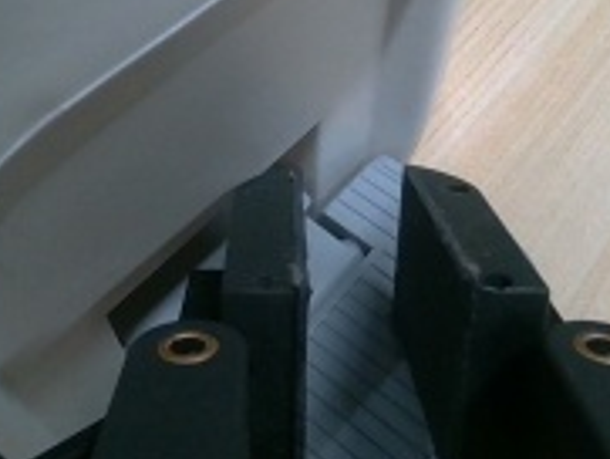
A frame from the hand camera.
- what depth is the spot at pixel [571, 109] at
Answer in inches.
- 5.9 in
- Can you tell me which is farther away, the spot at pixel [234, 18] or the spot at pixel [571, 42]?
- the spot at pixel [571, 42]
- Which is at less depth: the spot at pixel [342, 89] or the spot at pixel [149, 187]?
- the spot at pixel [149, 187]
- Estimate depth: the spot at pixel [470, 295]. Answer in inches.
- 2.8 in
